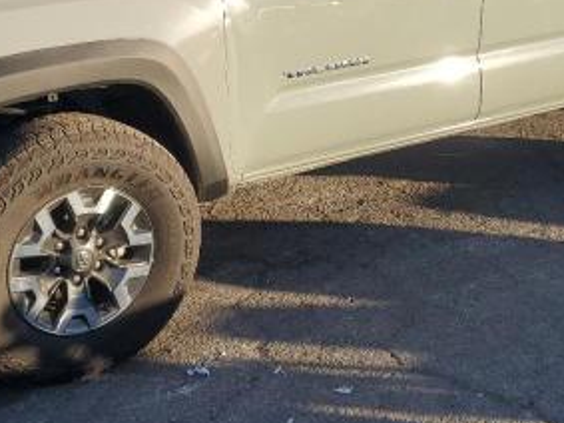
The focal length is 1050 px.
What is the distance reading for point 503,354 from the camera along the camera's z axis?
3783mm

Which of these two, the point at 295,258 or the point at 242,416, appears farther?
the point at 295,258

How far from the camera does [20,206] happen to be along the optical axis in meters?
3.29

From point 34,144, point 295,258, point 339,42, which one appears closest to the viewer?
point 34,144

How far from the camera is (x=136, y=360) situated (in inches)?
148

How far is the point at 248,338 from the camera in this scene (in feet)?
12.8

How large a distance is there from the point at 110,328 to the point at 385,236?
65.2 inches

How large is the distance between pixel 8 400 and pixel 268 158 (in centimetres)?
125

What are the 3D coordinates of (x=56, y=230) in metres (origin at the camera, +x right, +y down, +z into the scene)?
(-0.74, 0.06, 3.45)

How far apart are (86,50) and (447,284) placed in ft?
6.05

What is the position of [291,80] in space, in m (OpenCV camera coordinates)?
(0.04, -0.48, 3.85)

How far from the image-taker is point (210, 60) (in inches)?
142

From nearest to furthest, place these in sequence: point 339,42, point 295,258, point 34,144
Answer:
point 34,144 < point 339,42 < point 295,258

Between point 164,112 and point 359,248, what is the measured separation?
4.51 ft

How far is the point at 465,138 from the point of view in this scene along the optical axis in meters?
6.33

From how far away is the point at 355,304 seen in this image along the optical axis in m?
4.16

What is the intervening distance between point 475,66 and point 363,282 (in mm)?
1012

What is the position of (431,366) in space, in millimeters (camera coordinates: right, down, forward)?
(517, 532, 3696)

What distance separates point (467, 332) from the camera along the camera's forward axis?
12.9 ft

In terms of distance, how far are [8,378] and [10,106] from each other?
90 centimetres

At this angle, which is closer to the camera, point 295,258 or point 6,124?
point 6,124

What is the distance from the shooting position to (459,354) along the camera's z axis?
378 cm
